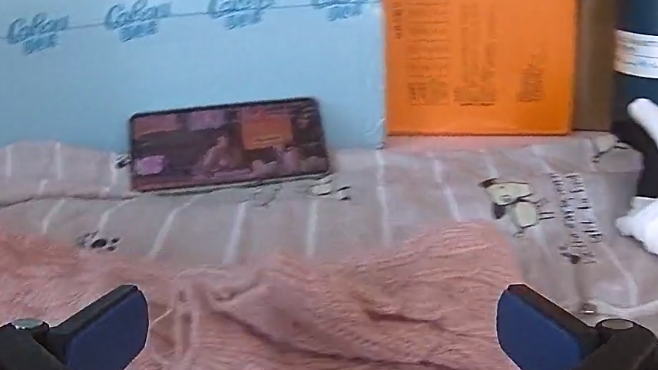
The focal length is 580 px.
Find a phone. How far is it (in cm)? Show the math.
Position in the image: (227, 143)
Edge pixels: (128, 155), (325, 136)
Size in the image = sqrt((325 - 128)^2 + (155 - 136)^2) = 198 px
Physical size ≈ 16.0 cm
Distance from the camera = focal length * physical size / size in the image = 580 * 16.0 / 198 = 46.9 cm
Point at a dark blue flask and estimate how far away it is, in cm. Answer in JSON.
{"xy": [646, 20], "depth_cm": 43.6}
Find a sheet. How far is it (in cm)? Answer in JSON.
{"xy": [415, 196], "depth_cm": 36.4}
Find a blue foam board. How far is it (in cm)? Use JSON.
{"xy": [123, 12], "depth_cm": 43.3}
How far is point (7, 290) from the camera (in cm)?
25.3
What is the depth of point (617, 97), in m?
0.481
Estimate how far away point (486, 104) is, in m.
0.546
